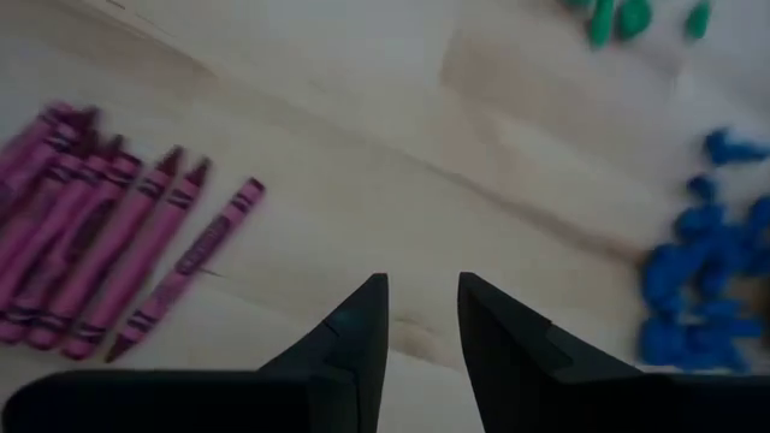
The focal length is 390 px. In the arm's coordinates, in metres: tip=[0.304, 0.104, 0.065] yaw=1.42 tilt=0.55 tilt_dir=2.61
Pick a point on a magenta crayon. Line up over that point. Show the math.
Magenta crayon: at (52, 324)
Going straight down, the gripper lands at: (374, 280)
Offset right in the image ≈ -0.128 m
Offset up in the image ≈ -0.016 m
Image right, in the arm's axes = (cos(yaw), sin(yaw)) = (cos(1.42), sin(1.42)) = (0.150, 0.989)
Image up, in the arm's axes = (-sin(yaw), cos(yaw)) = (-0.989, 0.150)
Move = offset right × image right + offset up × image up = -0.128 × (0.150, 0.989) + (-0.016) × (-0.989, 0.150) = (-0.003, -0.129) m
New position = tip + move = (0.304, 0.104) + (-0.003, -0.129) = (0.301, -0.025) m
Length of the move = √((-0.003)² + (-0.129)²) = 0.129 m
Lined up to begin with (within 0.02 m)? 0.129 ≥ 0.02, so no
